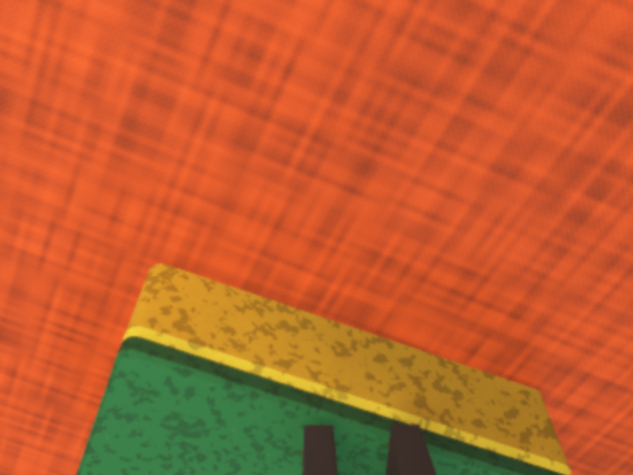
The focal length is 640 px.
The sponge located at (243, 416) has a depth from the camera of 14 cm.
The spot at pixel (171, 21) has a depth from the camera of 13 cm.
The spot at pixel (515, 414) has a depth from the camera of 17 cm.
